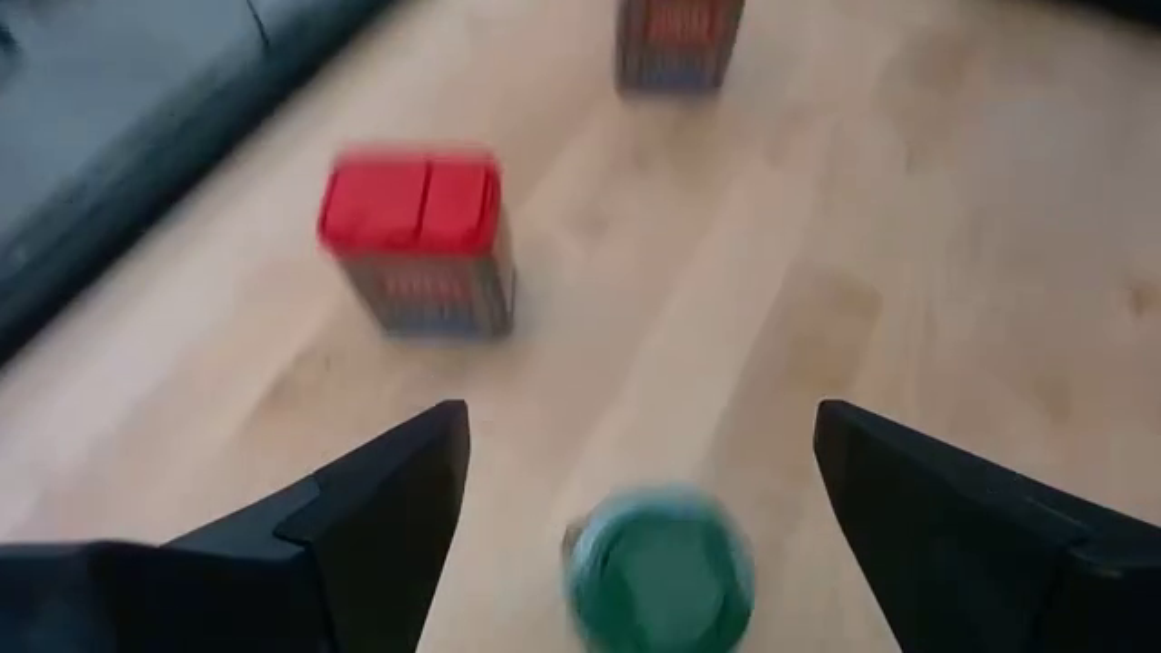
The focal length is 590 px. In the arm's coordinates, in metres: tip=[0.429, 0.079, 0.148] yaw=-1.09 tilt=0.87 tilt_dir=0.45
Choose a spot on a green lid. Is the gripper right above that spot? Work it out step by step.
Green lid: at (659, 570)
Where the gripper would land: (619, 493)
Gap right in the image ≈ 0.009 m
Gap up in the image ≈ -0.018 m
Image right, in the arm's axes = (cos(yaw), sin(yaw)) = (cos(-1.09), sin(-1.09)) = (0.462, -0.887)
Image up, in the arm's axes = (-sin(yaw), cos(yaw)) = (0.887, 0.462)
Move = gap right × image right + gap up × image up = 0.009 × (0.462, -0.887) + (-0.018) × (0.887, 0.462) = (-0.012, -0.016) m
Goal = tip + move = (0.429, 0.079) + (-0.012, -0.016) = (0.417, 0.063) m
Length of the move = √((-0.012)² + (-0.016)²) = 0.02000 m
Lined up (within 0.02 m)? 0.02000 ≥ 0.02, so no
